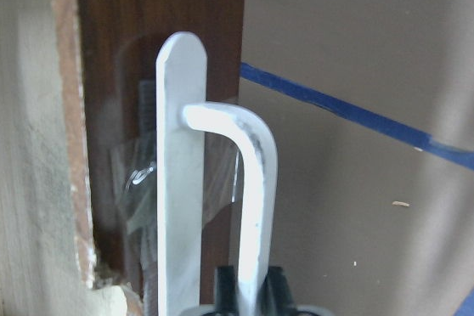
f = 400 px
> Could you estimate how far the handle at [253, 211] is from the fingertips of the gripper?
About 48 mm straight-line.
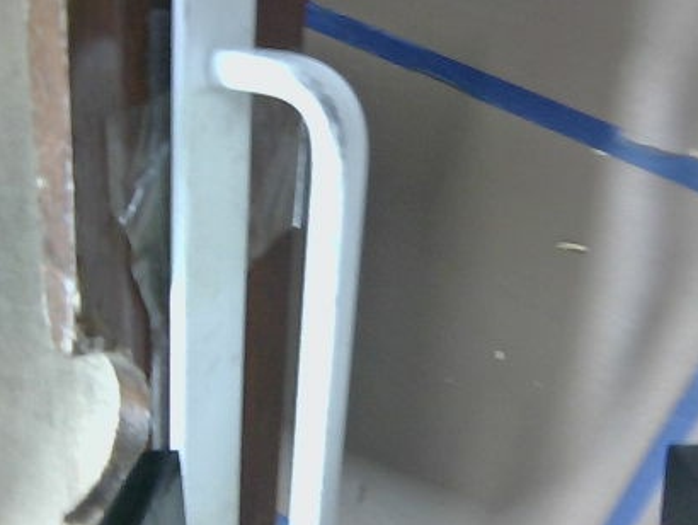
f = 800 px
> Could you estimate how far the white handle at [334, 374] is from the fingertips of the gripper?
About 25 mm straight-line.
